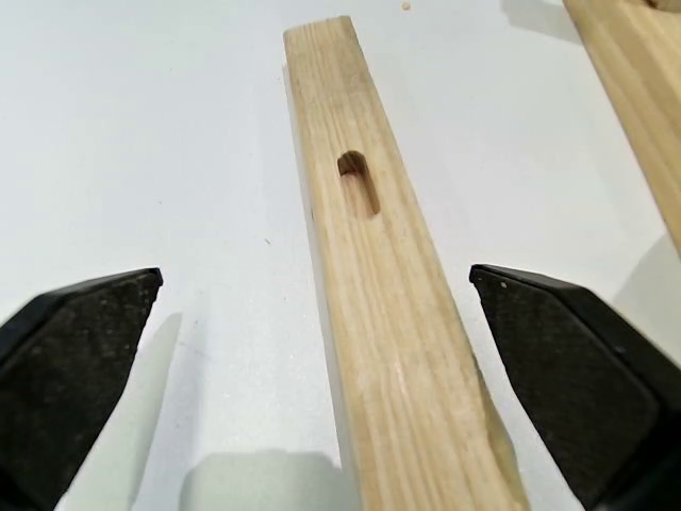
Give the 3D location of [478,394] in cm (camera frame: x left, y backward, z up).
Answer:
(-3.7, -8.2, -3.3)

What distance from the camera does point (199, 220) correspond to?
0.451ft

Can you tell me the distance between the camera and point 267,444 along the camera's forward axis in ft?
0.34

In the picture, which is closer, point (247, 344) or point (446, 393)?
point (446, 393)

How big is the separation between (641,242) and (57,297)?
0.611 ft

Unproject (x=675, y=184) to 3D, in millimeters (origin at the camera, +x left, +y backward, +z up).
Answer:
(-137, -127, 32)

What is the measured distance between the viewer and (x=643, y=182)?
0.448 ft

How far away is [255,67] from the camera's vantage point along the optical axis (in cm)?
17.6

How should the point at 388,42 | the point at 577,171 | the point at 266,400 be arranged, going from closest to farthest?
the point at 266,400 < the point at 577,171 < the point at 388,42

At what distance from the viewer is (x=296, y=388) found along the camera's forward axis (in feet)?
0.36

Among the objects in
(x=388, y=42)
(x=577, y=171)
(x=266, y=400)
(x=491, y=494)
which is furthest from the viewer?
(x=388, y=42)

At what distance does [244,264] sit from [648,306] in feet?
0.49

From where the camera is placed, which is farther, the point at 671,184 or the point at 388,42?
the point at 388,42

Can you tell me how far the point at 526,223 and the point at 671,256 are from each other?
0.178 feet

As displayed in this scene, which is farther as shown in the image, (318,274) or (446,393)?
(318,274)

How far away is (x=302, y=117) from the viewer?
0.13 meters

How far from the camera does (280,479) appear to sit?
99 mm

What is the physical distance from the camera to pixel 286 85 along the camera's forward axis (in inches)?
6.69

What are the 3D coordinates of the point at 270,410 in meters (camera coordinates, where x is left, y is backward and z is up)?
(0.020, -0.107, -0.048)

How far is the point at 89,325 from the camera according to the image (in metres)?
0.07

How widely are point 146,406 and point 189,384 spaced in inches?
0.59

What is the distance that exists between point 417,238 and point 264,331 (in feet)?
0.21

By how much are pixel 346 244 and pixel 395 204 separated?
0.02m
